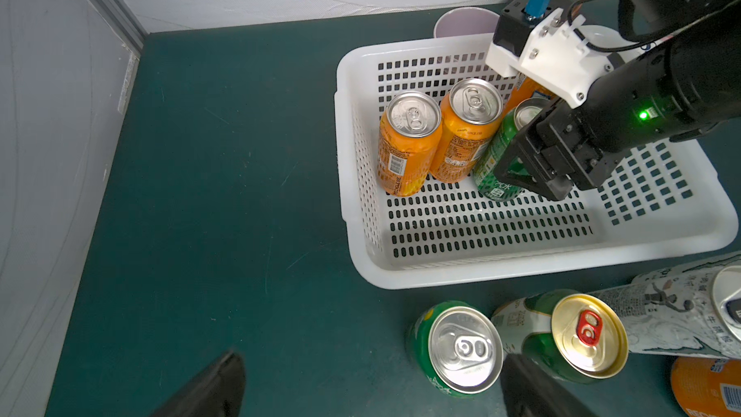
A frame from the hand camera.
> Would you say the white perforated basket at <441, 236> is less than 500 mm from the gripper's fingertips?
Yes.
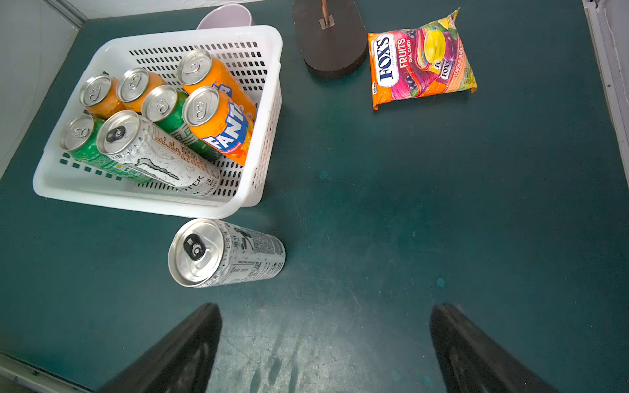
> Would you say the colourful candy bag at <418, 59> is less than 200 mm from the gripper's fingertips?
No.
